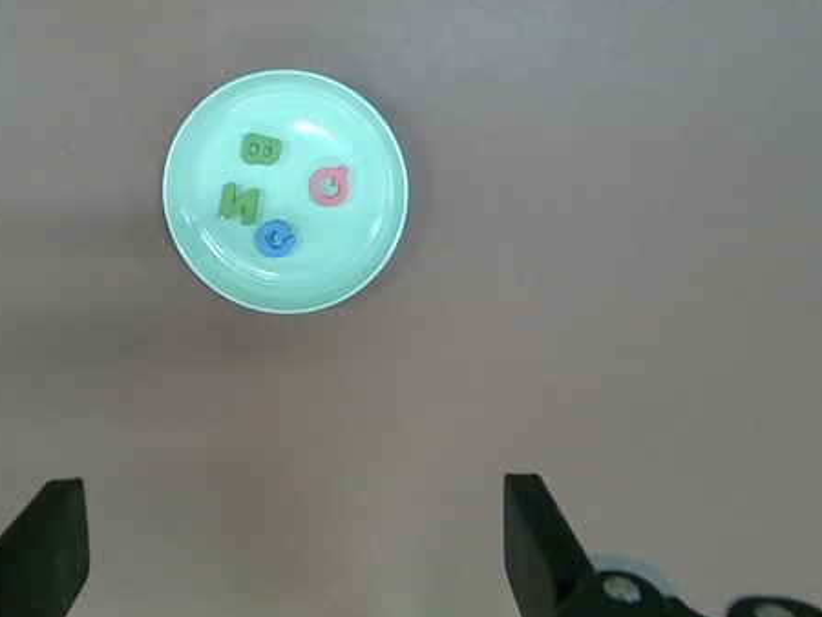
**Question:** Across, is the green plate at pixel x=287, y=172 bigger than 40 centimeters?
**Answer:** no

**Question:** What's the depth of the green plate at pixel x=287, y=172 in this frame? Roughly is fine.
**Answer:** approximately 0.59 meters

